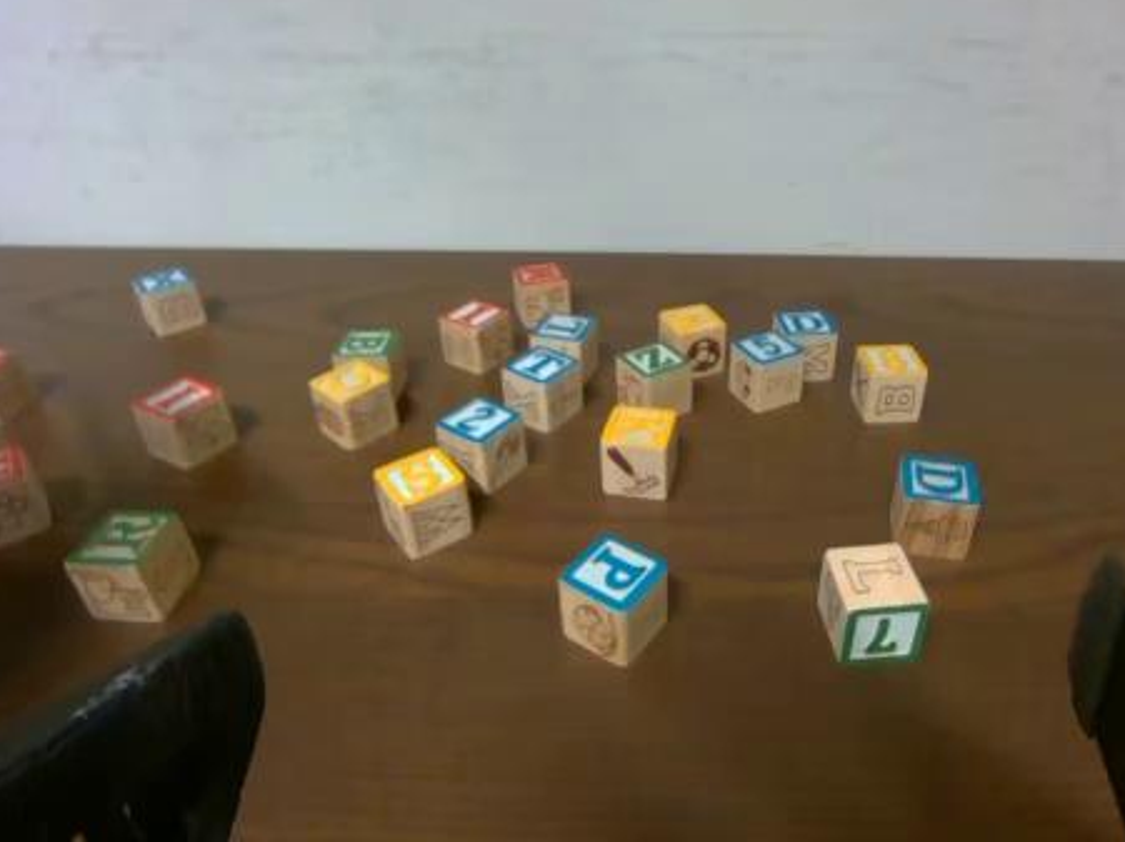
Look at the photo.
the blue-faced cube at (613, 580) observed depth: 11.3 in
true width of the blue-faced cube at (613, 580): 1.6 in
